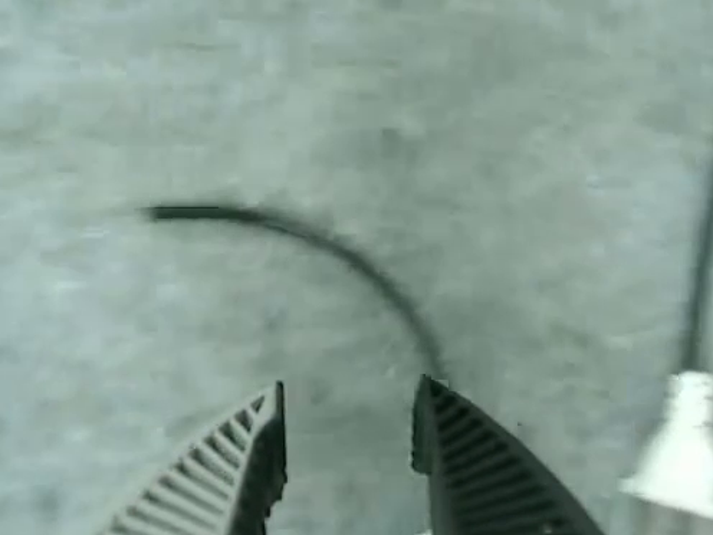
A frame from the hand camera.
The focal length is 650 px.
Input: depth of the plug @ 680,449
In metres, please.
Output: 0.179 m from the camera.
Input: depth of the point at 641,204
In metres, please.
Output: 0.183 m from the camera.
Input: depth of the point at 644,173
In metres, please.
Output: 0.184 m from the camera.
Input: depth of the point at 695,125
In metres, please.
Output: 0.188 m from the camera.
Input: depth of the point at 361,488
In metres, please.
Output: 0.162 m from the camera.
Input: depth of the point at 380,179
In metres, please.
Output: 0.173 m from the camera.
